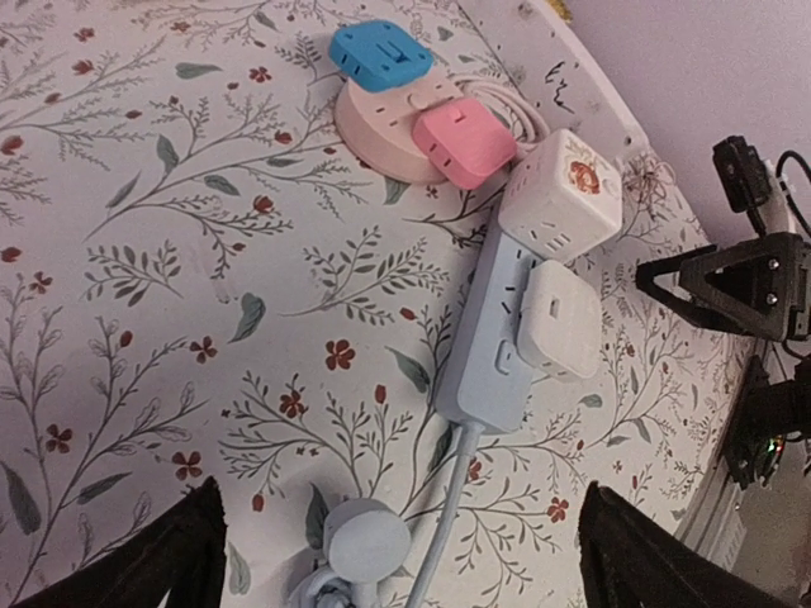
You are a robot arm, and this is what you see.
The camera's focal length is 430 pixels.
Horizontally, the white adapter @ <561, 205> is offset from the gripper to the right.
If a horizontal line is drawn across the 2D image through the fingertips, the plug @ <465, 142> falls above it.
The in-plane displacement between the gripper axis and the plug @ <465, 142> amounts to 4 centimetres to the right and 7 centimetres up.
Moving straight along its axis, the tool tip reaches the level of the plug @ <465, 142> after 21 centimetres.
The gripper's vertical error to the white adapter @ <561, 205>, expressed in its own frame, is 4 centimetres up.
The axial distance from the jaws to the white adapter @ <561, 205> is 16 centimetres.
